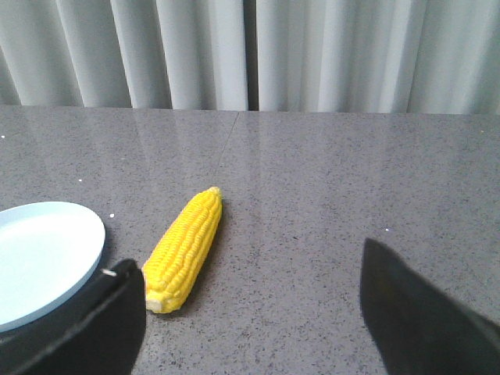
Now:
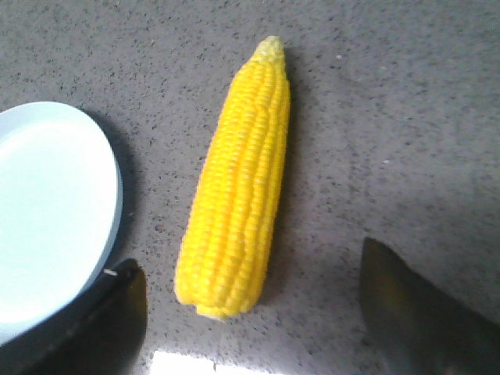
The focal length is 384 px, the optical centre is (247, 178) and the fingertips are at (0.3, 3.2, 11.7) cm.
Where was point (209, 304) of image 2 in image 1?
[157, 286]
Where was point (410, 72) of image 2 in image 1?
[286, 215]
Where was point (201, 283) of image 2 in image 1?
[155, 274]
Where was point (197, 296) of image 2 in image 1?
[151, 282]
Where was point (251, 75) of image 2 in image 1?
[202, 195]
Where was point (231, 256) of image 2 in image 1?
[176, 263]
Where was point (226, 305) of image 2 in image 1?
[166, 288]
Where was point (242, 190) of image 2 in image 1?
[188, 237]
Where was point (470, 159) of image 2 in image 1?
[311, 253]
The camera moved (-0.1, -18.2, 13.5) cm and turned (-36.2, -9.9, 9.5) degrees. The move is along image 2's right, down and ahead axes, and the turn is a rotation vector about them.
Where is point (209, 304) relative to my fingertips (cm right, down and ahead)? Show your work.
Match in image 1: (157, 286)
Lens distortion: small
With the camera's turn undone = (157, 286) rotated by (36.2, 9.9, -9.5) degrees = (224, 44)
Shift in y = 44 - 304 = -260 px
Pixels from centre = 44 - 178 = -134 px
Depth = (focal length × move down - pixels from centre × move ahead) / shift = (384 × (-18.2) - (-134) × 13.5) / (-260) = (-6988.8 - (-1809)) / (-260) = -5179.8 / (-260) = 19.9 cm
Right of the camera = (x - centre x) × depth / focal length = (209 - 247) × 19.9 / 384 = -2.0 cm
Down from the camera = (y - centre y) × depth / focal length = (304 - 178) × 19.9 / 384 = 6.5 cm
From the fingertips = (right, down, depth) - fingertips = (-2.0, 6.5, 19.9) - (0.3, 3.2, 11.7) = (-2.3, 3.3, 8.2) cm
If I closed now, would that point be between the fingertips? no
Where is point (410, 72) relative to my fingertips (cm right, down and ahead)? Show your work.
Match in image 1: (286, 215)
Lens distortion: small
With the camera's turn undone = (286, 215) rotated by (36.2, 9.9, -9.5) degrees = (353, -69)
Shift in y = -69 - 72 = -141 px
Pixels from centre = -69 - 178 = -247 px
Depth = (focal length × move down - pixels from centre × move ahead) / shift = (384 × (-18.2) - (-247) × 13.5) / (-141) = (-6988.8 - (-3334.5)) / (-141) = -3654.3 / (-141) = 25.9 cm
Right of the camera ≈ 10.9 cm
Down from the camera ≈ -7.1 cm
From the fingertips = (right, down, depth) - fingertips = (10.9, -7.1, 25.9) - (0.3, 3.2, 11.7) = (10.6, -10.3, 14.2) cm
If I closed now, would that point be between the fingertips? no
